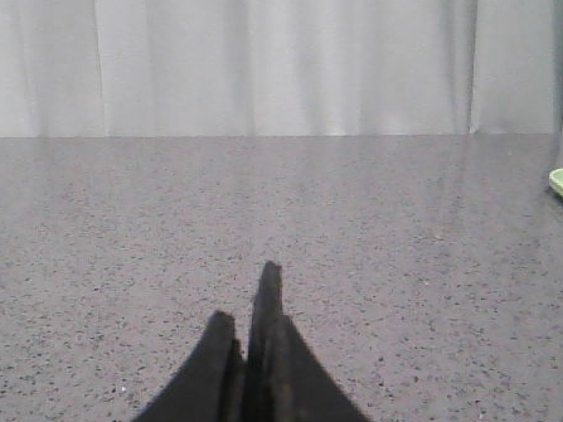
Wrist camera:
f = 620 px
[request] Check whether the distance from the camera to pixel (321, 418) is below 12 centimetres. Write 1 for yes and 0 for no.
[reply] 1
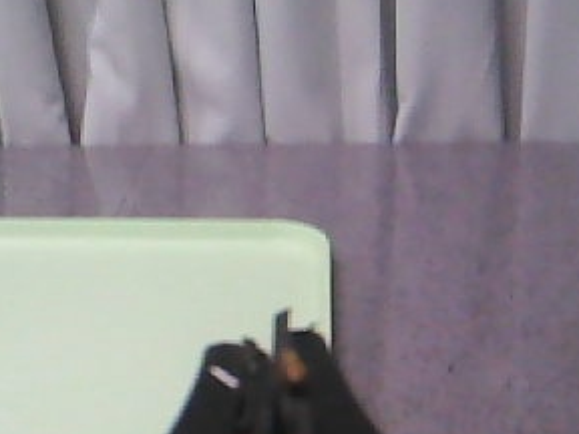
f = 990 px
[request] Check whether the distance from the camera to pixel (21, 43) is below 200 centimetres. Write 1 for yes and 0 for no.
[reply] 1
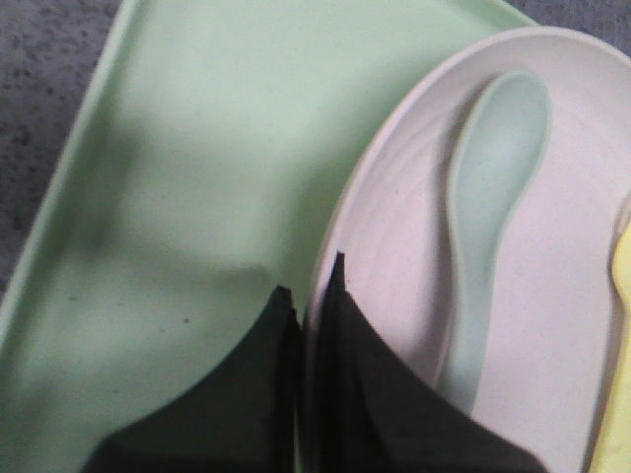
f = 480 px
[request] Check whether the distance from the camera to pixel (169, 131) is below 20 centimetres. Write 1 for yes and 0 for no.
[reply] 1
